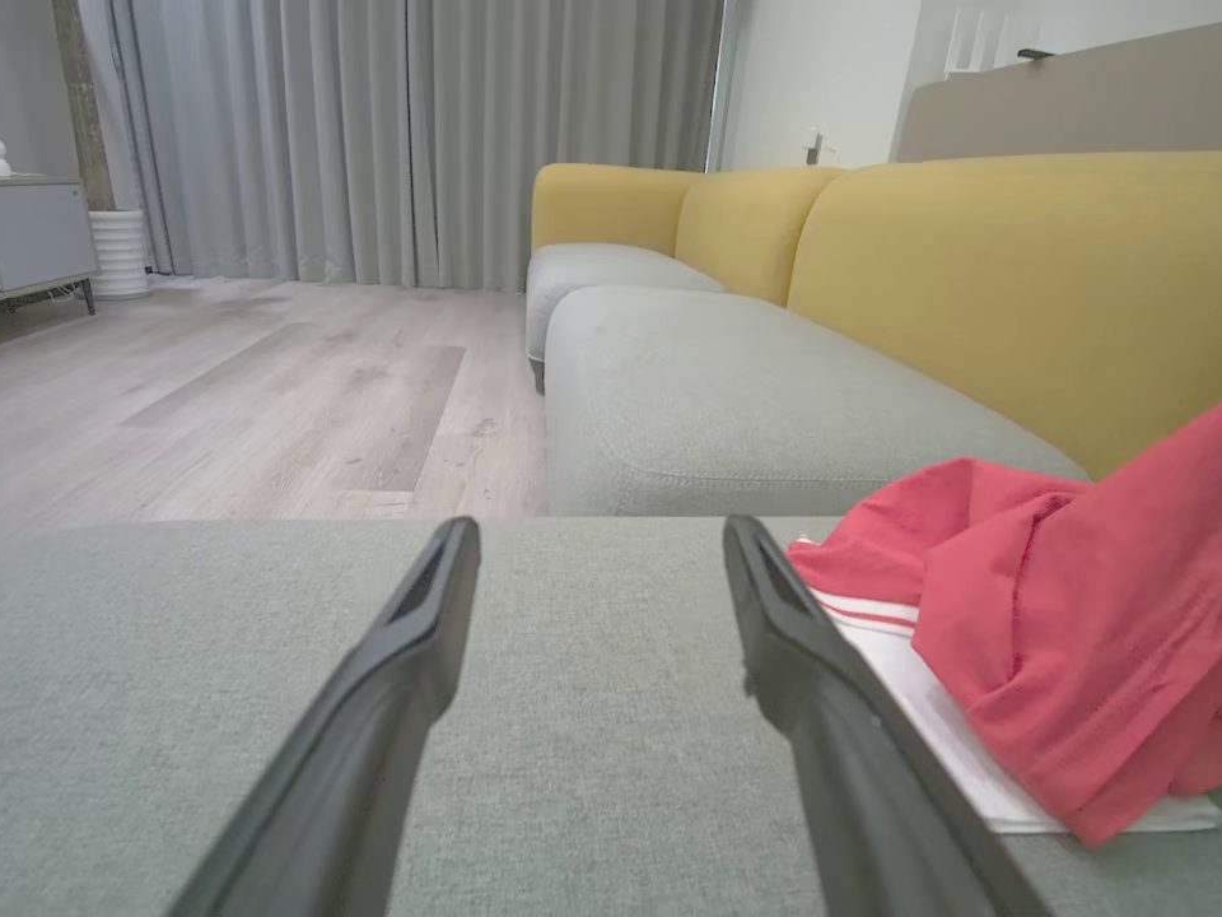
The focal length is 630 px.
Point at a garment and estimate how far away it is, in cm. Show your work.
Location: (1081, 624)
Endpoints: (1107, 478), (1206, 791)
Size in the image = sqrt((1206 - 1107)^2 + (791 - 478)^2) = 328 px
Real size: about 11.5 cm
Distance from the camera = focal length * real size / size in the image = 630 * 11.5 / 328 = 22.1 cm
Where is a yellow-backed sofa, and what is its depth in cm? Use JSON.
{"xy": [1057, 268], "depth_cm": 77.1}
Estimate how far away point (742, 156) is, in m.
2.748
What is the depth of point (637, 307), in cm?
118.7
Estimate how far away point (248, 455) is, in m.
1.310
